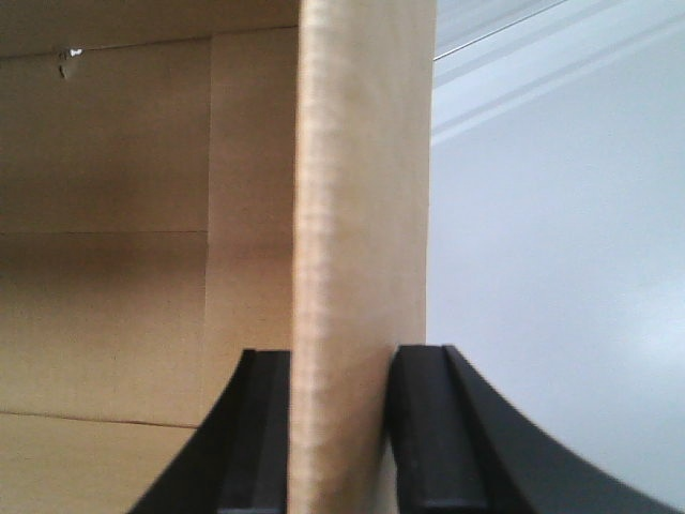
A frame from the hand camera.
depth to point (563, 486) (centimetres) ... 6.6
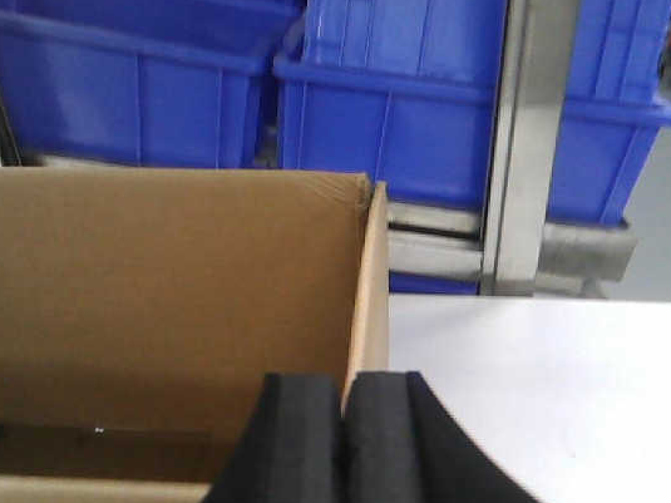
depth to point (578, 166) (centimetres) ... 74.0
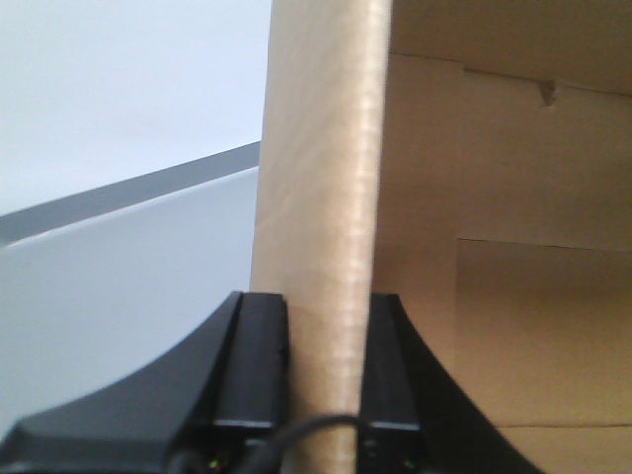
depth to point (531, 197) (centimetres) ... 37.4
